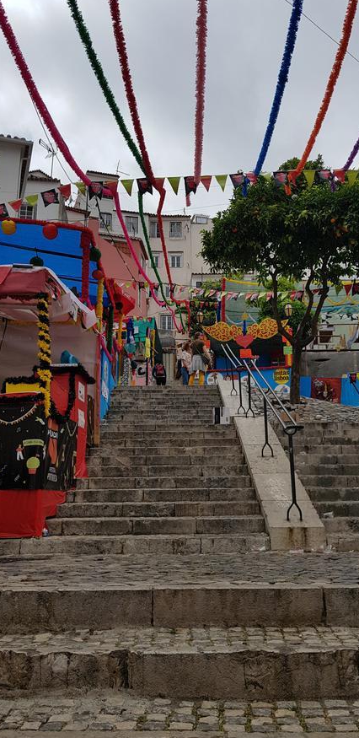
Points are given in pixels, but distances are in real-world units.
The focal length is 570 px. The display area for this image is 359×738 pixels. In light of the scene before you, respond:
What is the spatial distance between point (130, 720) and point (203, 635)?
2.89 ft

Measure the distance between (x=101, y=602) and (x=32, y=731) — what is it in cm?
114

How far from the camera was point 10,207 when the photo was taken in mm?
11630

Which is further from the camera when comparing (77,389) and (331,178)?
(331,178)

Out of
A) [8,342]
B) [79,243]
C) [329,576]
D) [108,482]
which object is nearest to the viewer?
[329,576]

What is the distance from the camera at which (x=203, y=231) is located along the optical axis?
51.9ft

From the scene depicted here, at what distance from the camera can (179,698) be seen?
324 centimetres

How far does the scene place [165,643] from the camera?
3546 mm

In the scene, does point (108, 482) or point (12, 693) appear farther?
point (108, 482)

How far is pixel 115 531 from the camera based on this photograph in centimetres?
663

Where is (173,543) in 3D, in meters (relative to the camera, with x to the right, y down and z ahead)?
(-0.07, 1.90, 6.21)

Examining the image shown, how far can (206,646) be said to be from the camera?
136 inches

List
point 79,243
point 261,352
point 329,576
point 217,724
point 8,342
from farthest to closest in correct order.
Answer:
point 261,352
point 79,243
point 8,342
point 329,576
point 217,724

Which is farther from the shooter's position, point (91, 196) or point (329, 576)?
point (91, 196)

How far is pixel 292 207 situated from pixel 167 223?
35613 mm

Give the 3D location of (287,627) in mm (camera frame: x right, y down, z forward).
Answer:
(737, 1755, 3877)

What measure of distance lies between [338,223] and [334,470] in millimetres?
6809

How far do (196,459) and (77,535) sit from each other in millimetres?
2602

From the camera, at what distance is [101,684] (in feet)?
10.9

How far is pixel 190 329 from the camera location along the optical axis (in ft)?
116

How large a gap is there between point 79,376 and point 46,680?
5137 millimetres

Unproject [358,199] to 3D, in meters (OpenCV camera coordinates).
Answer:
(4.05, -3.84, 12.90)

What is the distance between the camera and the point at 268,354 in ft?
93.1
